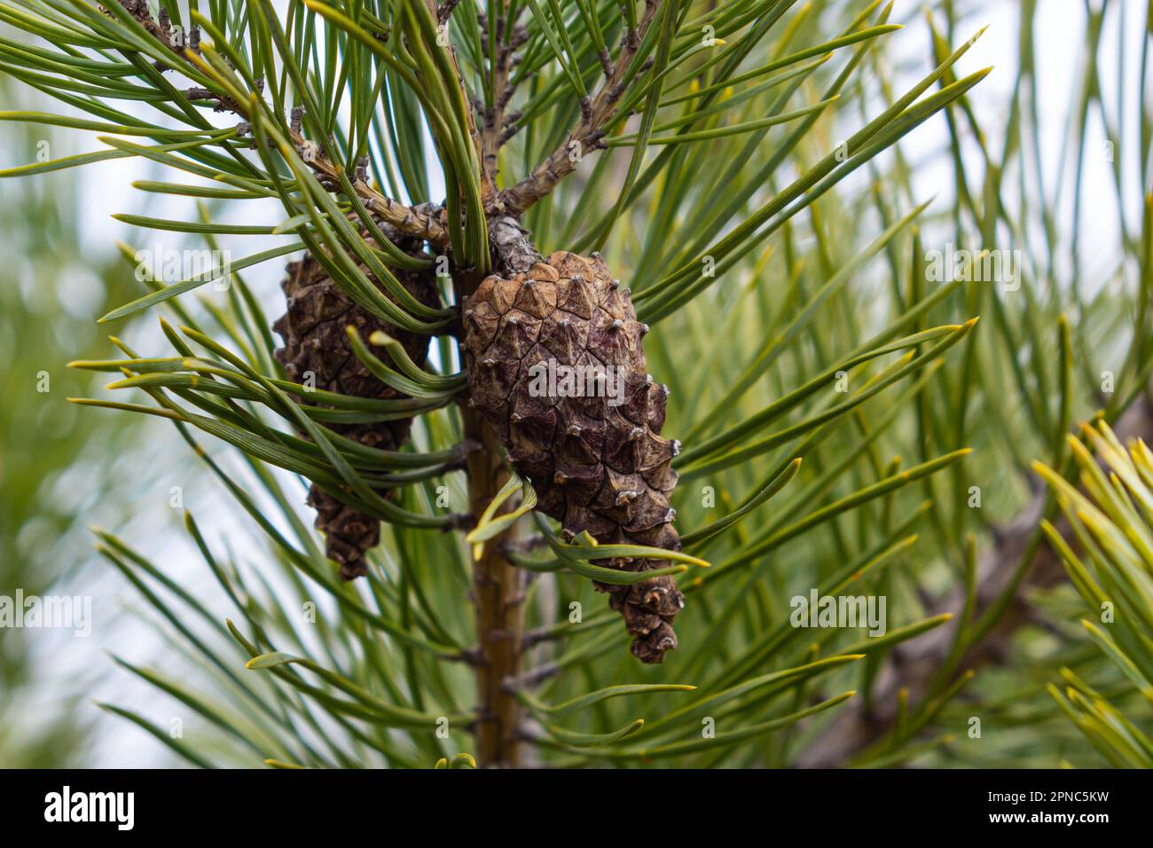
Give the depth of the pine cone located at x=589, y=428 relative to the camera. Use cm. about 16.7 cm
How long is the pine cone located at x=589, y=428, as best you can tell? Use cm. about 5.1 cm
